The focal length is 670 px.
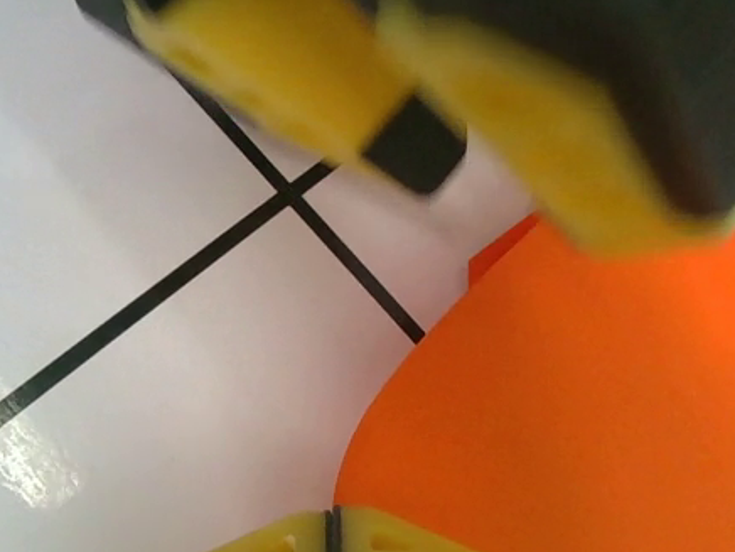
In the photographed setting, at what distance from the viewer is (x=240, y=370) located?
137mm

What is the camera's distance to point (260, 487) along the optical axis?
0.427 feet

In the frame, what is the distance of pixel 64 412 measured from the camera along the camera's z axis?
0.400 feet

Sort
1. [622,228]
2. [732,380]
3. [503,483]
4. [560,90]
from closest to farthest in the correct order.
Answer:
[560,90] < [622,228] < [503,483] < [732,380]

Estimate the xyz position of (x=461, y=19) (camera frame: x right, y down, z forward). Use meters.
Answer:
(0.007, -0.019, 0.052)

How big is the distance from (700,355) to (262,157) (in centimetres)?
11.4

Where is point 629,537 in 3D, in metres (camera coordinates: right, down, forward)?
(0.056, 0.056, 0.144)

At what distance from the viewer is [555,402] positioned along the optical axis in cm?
14.5

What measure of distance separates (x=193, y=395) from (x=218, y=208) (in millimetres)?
42

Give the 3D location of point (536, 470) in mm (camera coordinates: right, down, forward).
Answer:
(35, 40, 140)

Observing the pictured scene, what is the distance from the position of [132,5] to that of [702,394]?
0.482 feet

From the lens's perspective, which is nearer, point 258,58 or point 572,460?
point 258,58

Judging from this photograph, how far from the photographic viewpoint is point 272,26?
0.313 feet

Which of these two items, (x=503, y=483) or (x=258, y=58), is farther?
(x=503, y=483)

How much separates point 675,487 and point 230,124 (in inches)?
5.16

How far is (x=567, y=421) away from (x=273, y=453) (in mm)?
63

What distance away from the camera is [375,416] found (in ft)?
0.465

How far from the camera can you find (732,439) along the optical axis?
0.162 metres

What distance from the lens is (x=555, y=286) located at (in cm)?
15.4

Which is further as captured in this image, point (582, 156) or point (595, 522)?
point (595, 522)

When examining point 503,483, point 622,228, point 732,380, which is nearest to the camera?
point 622,228

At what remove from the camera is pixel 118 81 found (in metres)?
0.149

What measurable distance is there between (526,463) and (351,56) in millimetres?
88
